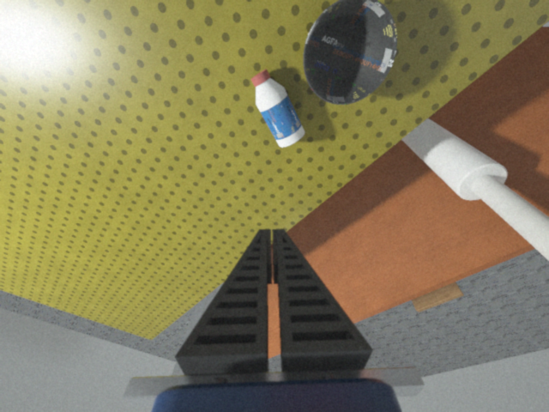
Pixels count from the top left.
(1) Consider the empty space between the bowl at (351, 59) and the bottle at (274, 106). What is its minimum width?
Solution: 43 mm
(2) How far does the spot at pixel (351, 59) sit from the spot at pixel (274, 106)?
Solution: 145 mm
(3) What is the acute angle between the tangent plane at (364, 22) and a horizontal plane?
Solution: 57 deg
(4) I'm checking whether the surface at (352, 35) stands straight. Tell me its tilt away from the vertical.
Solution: 90 deg
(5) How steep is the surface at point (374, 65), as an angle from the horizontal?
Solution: 65 deg
